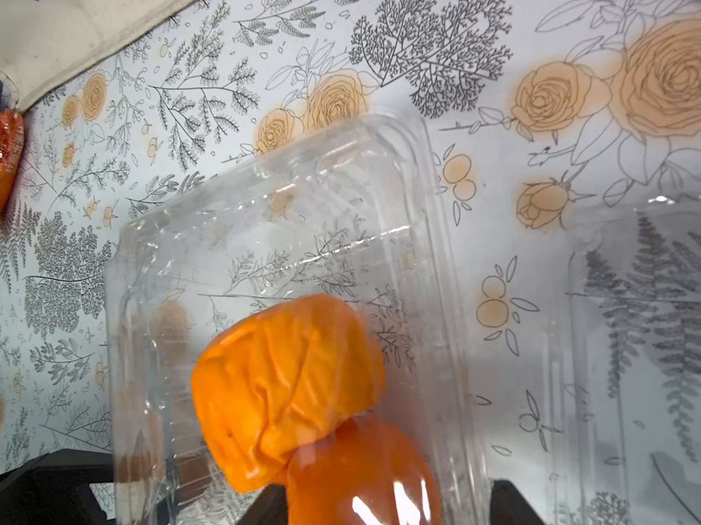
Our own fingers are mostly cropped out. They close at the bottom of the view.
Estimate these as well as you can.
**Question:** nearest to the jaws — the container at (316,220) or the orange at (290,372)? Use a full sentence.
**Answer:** Considering the container at (316,220) and the orange at (290,372), the one nearest the gripper tips turns out to be the orange.

